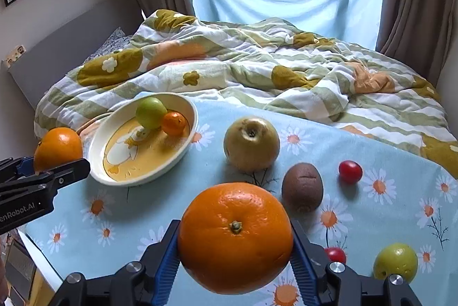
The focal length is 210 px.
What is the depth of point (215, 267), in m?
0.084
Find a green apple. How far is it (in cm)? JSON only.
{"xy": [150, 110], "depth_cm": 31.3}
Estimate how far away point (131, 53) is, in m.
0.773
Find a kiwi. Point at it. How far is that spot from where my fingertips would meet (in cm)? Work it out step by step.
Where the fingertips would meet: pixel (235, 230), depth ≈ 12.9 cm
Kiwi: pixel (301, 187), depth ≈ 22.6 cm
Ahead = object depth - fingertip depth = 22.6 - 12.9 = 9.7 cm
Right of the fingertips ≈ 7.4 cm
Down from the fingertips ≈ -1.9 cm
Straight-line distance = √(ahead² + right² + down²) = √(9.7² + 7.4² + (-1.9)²) = 12.3 cm
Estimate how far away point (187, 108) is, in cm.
33.8
